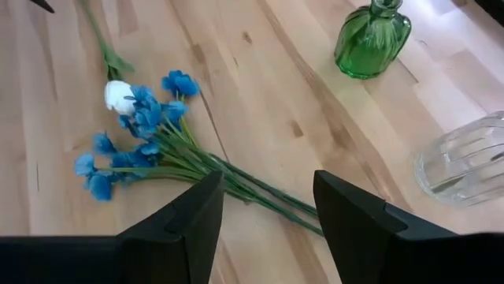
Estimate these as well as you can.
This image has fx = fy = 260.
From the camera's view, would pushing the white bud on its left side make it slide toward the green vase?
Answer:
yes
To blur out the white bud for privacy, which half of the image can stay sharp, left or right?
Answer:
right
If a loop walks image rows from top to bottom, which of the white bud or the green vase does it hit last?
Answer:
the white bud
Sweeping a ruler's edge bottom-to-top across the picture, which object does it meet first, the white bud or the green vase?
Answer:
the white bud
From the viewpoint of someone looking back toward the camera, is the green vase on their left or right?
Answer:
left
